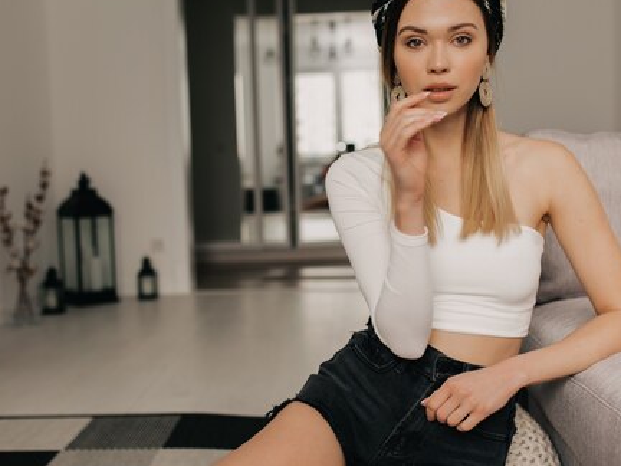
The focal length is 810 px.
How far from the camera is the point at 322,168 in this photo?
7.79 meters

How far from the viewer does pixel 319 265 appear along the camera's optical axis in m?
6.75

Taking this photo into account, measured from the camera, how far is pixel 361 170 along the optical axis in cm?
133

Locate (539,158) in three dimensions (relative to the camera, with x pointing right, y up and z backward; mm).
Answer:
(366, 118, -1299)

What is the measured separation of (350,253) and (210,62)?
245 inches

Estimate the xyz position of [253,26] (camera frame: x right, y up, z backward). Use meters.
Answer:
(-0.49, 1.80, -7.07)

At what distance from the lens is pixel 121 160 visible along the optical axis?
5.16m

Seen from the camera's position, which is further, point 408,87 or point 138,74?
point 138,74

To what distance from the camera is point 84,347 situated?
3.58 metres

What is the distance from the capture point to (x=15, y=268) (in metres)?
4.15

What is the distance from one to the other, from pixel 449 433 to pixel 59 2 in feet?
15.3

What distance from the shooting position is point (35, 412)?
2.57 meters

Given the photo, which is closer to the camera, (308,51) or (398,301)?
(398,301)

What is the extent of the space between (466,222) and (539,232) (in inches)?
5.7

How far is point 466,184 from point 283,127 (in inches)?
232

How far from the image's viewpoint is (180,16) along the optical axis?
5.16m

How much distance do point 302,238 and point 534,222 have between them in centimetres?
615

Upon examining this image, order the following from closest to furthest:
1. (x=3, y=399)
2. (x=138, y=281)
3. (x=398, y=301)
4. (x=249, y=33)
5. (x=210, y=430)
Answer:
(x=398, y=301) → (x=210, y=430) → (x=3, y=399) → (x=138, y=281) → (x=249, y=33)

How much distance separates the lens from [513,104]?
5048 mm

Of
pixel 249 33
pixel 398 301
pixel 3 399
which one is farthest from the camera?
pixel 249 33

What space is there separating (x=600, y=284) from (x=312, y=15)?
659 cm

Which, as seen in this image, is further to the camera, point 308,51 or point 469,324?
point 308,51

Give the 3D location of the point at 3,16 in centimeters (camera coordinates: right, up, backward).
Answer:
(-169, 119, -447)
